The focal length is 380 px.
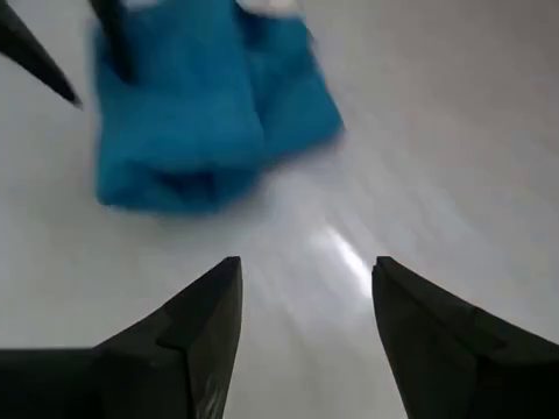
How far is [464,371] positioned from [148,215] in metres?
0.235

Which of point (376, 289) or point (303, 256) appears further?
point (303, 256)

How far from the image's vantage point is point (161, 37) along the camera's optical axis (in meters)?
0.237

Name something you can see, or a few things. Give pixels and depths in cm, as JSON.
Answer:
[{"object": "garment", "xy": [200, 116], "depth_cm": 22.8}]

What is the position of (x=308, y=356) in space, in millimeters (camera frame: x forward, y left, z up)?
(219, -16, -85)

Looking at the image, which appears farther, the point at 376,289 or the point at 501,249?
the point at 501,249

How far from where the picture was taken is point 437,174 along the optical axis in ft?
0.823

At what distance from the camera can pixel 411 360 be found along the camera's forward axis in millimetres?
80

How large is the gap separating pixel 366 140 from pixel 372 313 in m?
0.119

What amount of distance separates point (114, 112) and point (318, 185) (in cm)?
13.8

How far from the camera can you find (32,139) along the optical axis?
294mm

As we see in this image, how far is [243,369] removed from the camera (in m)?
0.220

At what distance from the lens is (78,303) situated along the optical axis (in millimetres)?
243

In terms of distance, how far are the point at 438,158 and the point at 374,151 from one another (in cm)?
4.2

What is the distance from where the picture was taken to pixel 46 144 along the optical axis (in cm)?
29.1

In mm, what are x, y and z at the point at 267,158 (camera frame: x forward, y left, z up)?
(265, 9, 35)

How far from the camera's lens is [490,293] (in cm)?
21.9

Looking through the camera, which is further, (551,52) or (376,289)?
(551,52)
